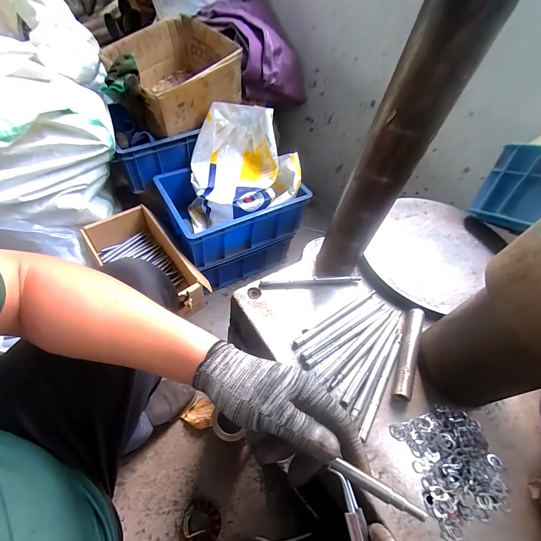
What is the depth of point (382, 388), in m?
0.37
